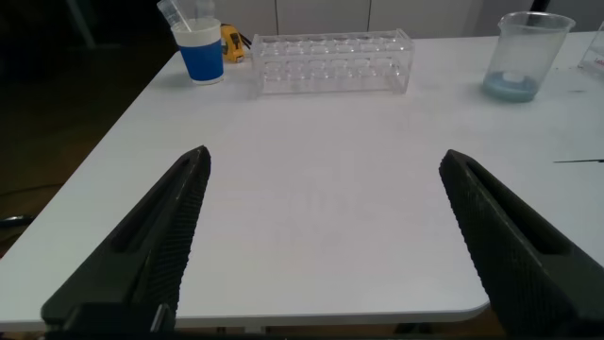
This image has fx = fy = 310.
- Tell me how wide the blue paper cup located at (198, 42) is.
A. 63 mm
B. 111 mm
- A
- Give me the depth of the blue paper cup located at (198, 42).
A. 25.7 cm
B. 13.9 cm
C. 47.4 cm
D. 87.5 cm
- C
